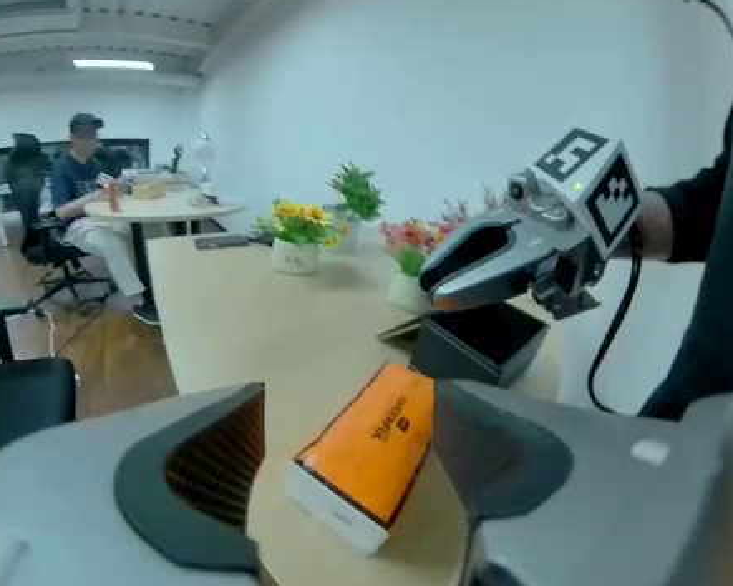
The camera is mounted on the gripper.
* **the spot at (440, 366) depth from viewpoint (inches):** 12.9
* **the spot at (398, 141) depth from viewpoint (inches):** 47.5
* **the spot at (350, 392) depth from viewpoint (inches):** 12.7
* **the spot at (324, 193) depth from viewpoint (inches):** 66.5
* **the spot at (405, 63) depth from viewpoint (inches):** 39.8
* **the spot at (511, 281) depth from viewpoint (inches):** 6.8
